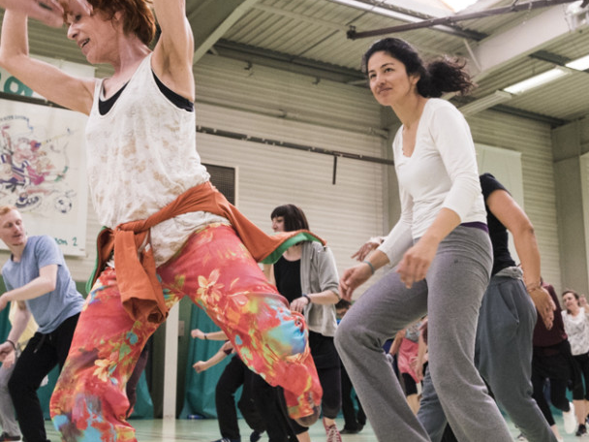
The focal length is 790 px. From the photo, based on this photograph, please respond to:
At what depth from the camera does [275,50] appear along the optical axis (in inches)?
558

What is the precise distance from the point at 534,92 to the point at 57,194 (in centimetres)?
940

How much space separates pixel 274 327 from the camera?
5.66ft

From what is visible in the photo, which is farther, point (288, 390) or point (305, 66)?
point (305, 66)

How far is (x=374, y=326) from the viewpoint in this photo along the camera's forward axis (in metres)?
2.74

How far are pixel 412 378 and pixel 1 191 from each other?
6709 mm

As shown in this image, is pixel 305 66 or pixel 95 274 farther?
pixel 305 66

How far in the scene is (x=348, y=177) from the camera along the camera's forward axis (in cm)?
1470

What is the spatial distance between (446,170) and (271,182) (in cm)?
1123

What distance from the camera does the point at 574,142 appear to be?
1661cm

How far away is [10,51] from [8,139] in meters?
9.92

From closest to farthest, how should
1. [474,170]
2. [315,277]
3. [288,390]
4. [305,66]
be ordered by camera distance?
[288,390] → [474,170] → [315,277] → [305,66]

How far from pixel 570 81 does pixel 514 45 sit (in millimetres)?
2704

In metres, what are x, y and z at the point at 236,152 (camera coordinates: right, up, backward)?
(-0.98, 1.17, -13.56)

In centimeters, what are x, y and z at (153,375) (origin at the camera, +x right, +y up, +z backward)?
(-218, -240, -1226)

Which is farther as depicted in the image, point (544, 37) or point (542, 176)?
point (542, 176)

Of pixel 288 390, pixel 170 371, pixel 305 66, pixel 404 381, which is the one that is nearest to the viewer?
pixel 288 390

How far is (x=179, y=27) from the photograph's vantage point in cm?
191

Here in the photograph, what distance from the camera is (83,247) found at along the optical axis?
11961 mm

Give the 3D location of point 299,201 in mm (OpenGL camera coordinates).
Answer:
(98, 353, -14114)

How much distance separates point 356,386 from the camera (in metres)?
2.83

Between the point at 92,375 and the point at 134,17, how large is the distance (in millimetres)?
967

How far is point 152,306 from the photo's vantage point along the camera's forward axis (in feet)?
6.02
